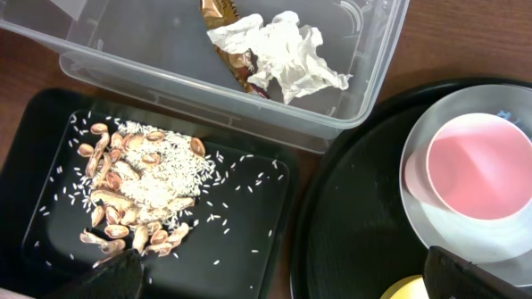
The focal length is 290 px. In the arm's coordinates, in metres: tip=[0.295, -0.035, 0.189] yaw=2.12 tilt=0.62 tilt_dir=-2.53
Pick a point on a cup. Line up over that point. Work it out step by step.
Cup: at (473, 170)
Where the gripper would land: (293, 229)
Gap right in the image ≈ 0.160 m
Gap up in the image ≈ 0.055 m
Image right, in the arm's axes = (cos(yaw), sin(yaw)) = (cos(2.12), sin(2.12)) = (-0.522, 0.853)
Image up, in the arm's axes = (-sin(yaw), cos(yaw)) = (-0.853, -0.522)
Move = gap right × image right + gap up × image up = 0.160 × (-0.522, 0.853) + 0.055 × (-0.853, -0.522) = (-0.130, 0.108) m
Goal = tip + move = (0.295, -0.035) + (-0.130, 0.108) = (0.165, 0.073) m
Length of the move = √((-0.130)² + 0.108²) = 0.169 m
Already lined up (within 0.02 m)? 0.169 ≥ 0.02, so no
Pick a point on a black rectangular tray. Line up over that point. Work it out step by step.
Black rectangular tray: at (199, 290)
Where the gripper would land: (293, 229)
Gap right in the image ≈ -0.091 m
Gap up in the image ≈ -0.061 m
Image right, in the arm's axes = (cos(yaw), sin(yaw)) = (cos(2.12), sin(2.12)) = (-0.522, 0.853)
Image up, in the arm's axes = (-sin(yaw), cos(yaw)) = (-0.853, -0.522)
Move = gap right × image right + gap up × image up = -0.091 × (-0.522, 0.853) + (-0.061) × (-0.853, -0.522) = (0.100, -0.046) m
Goal = tip + move = (0.295, -0.035) + (0.100, -0.046) = (0.395, -0.081) m
Length of the move = √(0.100² + (-0.046)²) = 0.110 m
Already lined up (within 0.02 m)? 0.110 ≥ 0.02, so no
